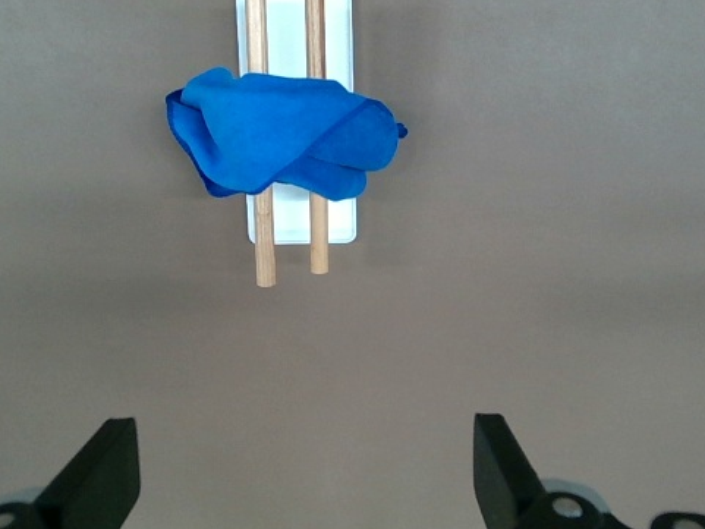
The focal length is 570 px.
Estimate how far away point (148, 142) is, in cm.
55.0
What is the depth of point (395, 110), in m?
0.545
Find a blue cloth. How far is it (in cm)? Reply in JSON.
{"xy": [254, 131], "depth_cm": 40.2}
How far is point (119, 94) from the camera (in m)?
0.542
